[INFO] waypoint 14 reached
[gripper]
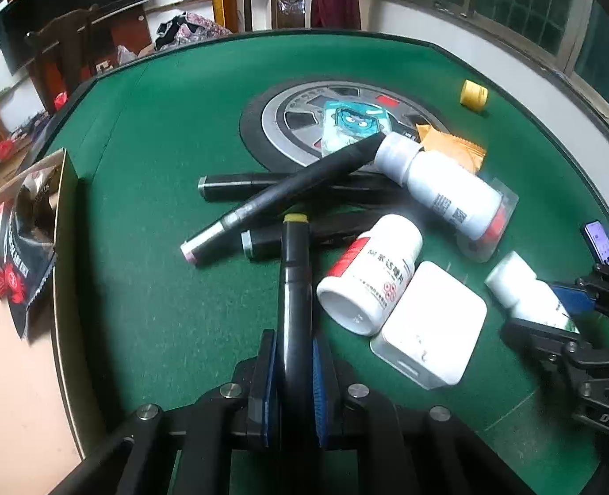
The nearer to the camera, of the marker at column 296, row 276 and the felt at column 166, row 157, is the marker.
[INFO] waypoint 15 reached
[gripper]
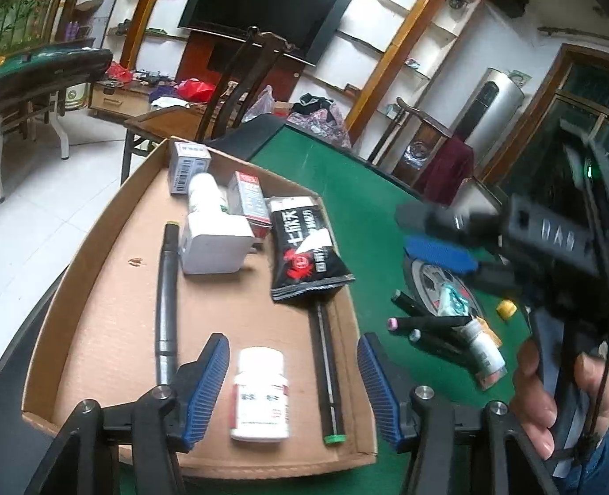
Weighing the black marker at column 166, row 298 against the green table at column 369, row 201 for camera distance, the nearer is the black marker.
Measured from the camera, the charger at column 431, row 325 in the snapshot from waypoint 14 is 10.6 cm away.
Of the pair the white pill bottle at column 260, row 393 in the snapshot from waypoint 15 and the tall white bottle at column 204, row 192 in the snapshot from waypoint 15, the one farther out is the tall white bottle.
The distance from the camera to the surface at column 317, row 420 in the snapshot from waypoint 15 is 16.1 cm.
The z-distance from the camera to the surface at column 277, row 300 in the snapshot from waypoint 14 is 13.8 cm.
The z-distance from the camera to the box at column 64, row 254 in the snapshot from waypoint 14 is 12.1 cm.
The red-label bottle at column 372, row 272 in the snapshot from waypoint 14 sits 10.8 cm from the camera.
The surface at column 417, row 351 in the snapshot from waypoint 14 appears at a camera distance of 10.1 cm.
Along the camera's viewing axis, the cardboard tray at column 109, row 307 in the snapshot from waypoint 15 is 14.0 cm out.
